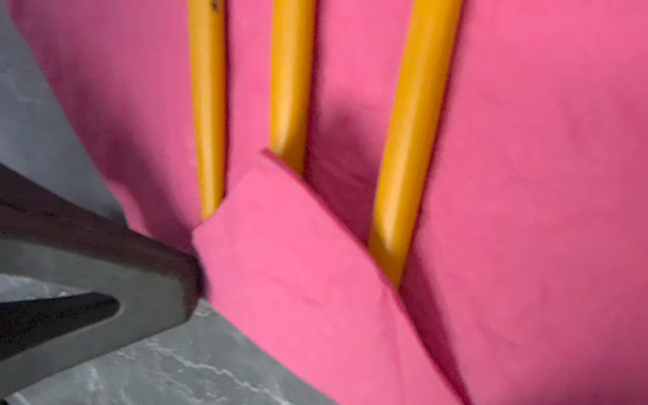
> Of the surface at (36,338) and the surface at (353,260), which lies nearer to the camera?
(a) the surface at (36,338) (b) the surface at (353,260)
b
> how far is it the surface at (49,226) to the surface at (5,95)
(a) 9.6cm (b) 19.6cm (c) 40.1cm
a
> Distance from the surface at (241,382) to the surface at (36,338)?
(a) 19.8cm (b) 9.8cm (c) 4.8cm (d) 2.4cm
c
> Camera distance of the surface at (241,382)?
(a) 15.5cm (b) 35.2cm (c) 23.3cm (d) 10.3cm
a
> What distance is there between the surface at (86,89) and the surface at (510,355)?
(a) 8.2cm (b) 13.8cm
b
